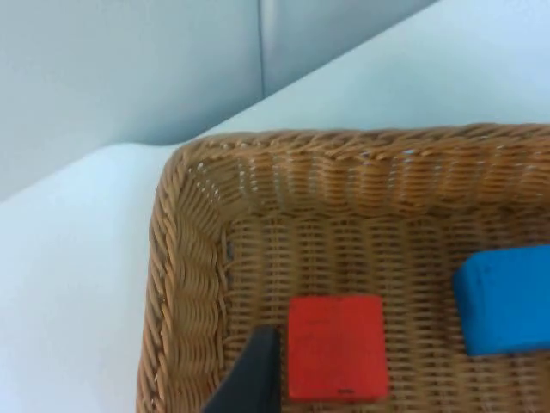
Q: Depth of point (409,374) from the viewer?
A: Its depth is about 31.1 centimeters.
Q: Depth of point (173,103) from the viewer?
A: Its depth is about 38.7 centimeters.
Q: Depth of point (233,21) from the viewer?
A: Its depth is about 35.3 centimeters.
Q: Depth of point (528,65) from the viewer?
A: Its depth is about 40.0 centimeters.
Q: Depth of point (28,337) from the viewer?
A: Its depth is about 33.4 centimeters.
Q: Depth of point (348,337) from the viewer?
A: Its depth is about 26.8 centimeters.
